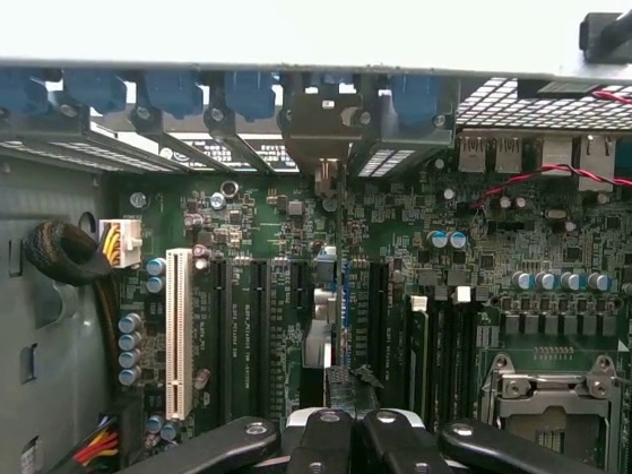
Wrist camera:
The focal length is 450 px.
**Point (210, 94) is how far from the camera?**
120 mm

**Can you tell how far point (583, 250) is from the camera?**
230 mm

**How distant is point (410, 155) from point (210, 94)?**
66 mm

